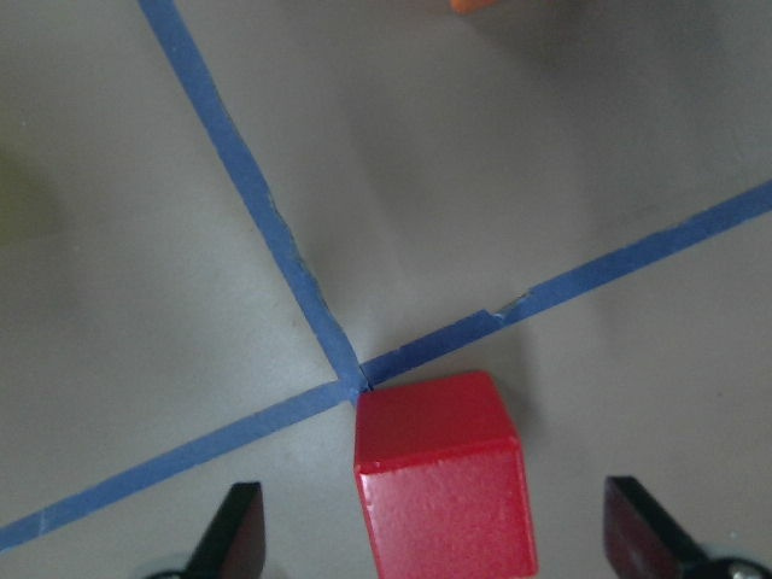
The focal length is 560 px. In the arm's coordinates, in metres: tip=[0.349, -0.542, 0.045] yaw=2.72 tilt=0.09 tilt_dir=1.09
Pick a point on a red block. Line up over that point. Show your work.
Red block: at (443, 487)
Spot straight below the gripper: (429, 490)
Offset right in the picture ≈ 0.004 m
Offset up in the picture ≈ 0.001 m
Picture right, in the arm's axes = (cos(yaw), sin(yaw)) = (cos(2.72), sin(2.72)) = (-0.912, 0.409)
Picture up, in the arm's axes = (-sin(yaw), cos(yaw)) = (-0.409, -0.912)
Move = offset right × picture right + offset up × picture up = 0.004 × (-0.912, 0.409) + 0.001 × (-0.409, -0.912) = (-0.004, 0.001) m
Target = tip + move = (0.349, -0.542) + (-0.004, 0.001) = (0.345, -0.541) m
Length of the move = √((-0.004)² + 0.001²) = 0.004 m
Lined up before moving (within 0.02 m)? 0.004 < 0.02, so yes
